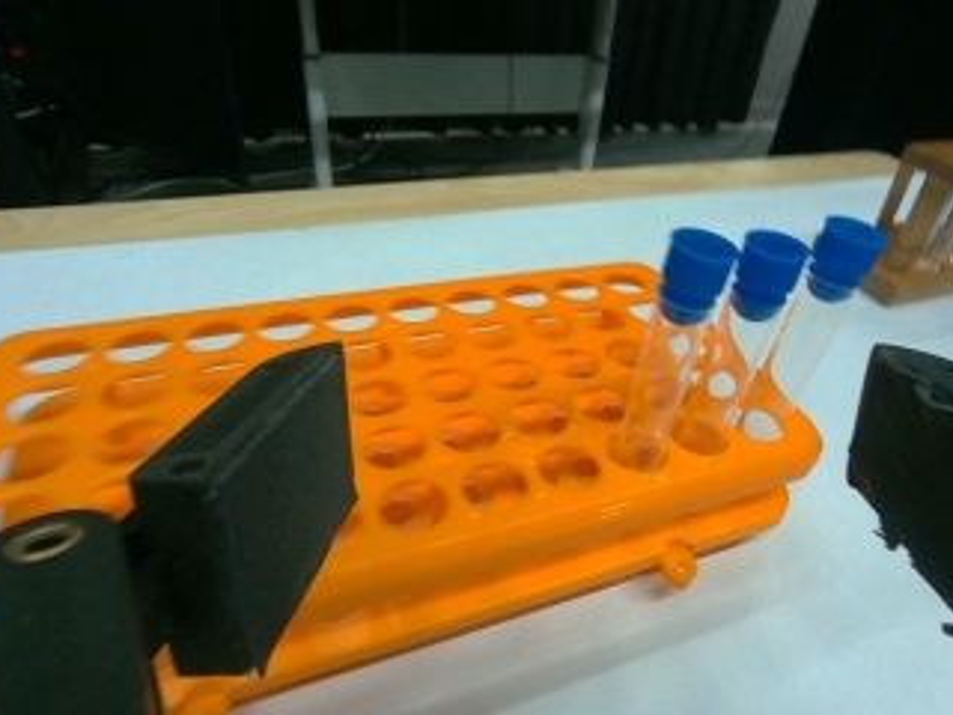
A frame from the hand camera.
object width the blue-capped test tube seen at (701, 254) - 1.4 cm
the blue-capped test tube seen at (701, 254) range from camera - 14.7 cm
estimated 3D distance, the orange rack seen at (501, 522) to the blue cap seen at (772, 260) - 9.4 cm
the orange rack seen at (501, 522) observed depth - 16.7 cm
